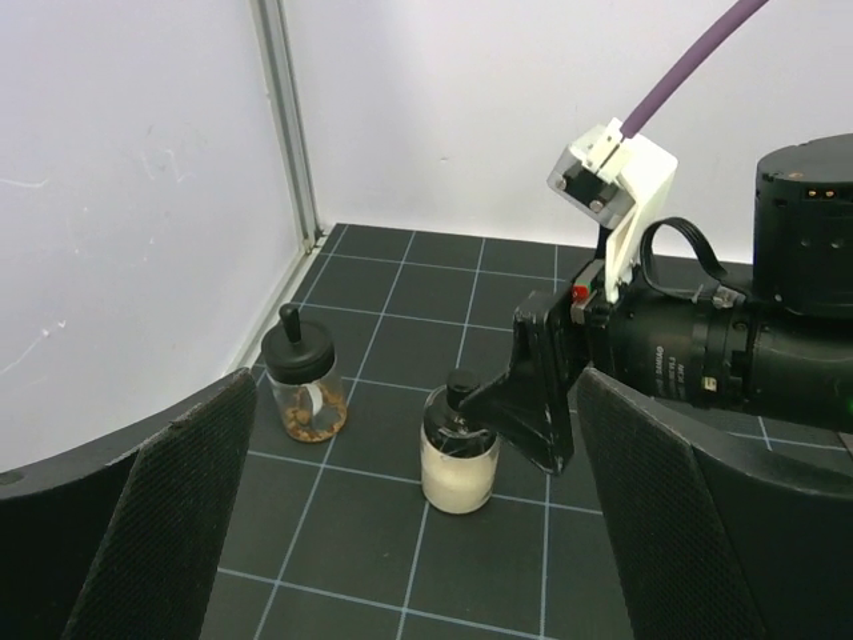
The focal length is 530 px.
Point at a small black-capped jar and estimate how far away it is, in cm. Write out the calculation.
Location: (297, 350)
Endpoints: (269, 381), (334, 366)
Span in pixels = sqrt((334 - 269)**2 + (381 - 366)**2) = 67 px
True span ~ 5.7 cm
Distance = focal length * true span / span in pixels = 530 * 5.7 / 67 = 45.1 cm
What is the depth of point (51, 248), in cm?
37.4
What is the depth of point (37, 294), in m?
0.368
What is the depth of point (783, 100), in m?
0.592
